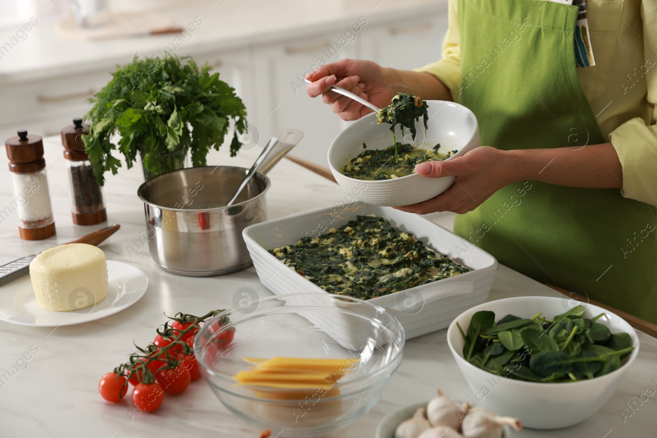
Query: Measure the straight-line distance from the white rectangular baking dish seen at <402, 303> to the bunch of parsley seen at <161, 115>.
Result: approximately 505 mm
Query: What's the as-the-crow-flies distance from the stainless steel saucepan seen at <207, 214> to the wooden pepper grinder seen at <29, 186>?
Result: approximately 313 mm
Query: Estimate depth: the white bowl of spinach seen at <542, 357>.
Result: approximately 998 mm
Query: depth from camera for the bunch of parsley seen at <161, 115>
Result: approximately 1412 mm
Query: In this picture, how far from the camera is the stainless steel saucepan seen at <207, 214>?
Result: approximately 1268 mm
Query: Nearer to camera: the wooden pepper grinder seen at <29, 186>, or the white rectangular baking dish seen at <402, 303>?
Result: the white rectangular baking dish
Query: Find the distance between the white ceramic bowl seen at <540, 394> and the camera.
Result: approximately 979 mm
